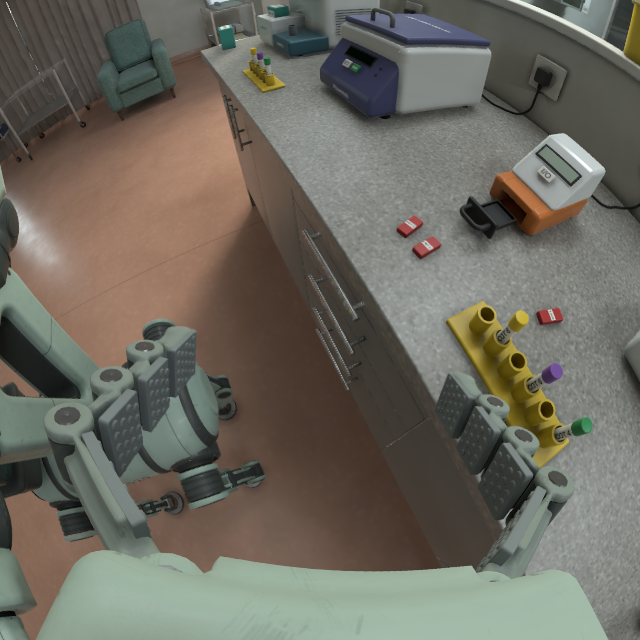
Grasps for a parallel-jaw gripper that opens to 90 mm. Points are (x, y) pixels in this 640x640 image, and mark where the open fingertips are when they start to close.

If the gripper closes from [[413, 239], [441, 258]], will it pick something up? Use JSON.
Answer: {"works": true}

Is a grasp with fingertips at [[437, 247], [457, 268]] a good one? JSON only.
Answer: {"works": false, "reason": "finger_hits_object"}

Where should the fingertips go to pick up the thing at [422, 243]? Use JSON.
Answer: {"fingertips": [[416, 238], [436, 259]]}

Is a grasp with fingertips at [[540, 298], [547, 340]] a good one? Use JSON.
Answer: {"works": true}

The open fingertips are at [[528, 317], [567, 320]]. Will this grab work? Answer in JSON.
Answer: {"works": true}

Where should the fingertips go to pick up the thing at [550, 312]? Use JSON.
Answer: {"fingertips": [[543, 304], [553, 332]]}

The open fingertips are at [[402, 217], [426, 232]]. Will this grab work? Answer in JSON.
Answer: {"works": true}

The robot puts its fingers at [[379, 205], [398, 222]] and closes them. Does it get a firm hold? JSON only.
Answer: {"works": false, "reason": "misses"}

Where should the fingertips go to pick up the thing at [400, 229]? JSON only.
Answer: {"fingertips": [[398, 219], [421, 237]]}

